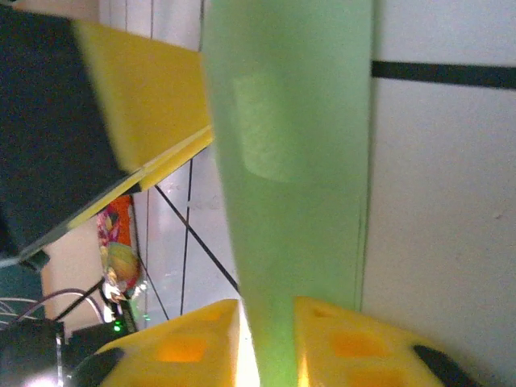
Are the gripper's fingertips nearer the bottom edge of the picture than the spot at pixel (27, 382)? No.
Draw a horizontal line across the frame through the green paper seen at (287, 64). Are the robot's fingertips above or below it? In the frame, the robot's fingertips are below the green paper seen at (287, 64).
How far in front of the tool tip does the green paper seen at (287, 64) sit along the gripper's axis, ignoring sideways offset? Still 4 centimetres.
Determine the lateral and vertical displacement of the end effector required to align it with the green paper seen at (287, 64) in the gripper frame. It's 1 centimetre to the right and 6 centimetres up.
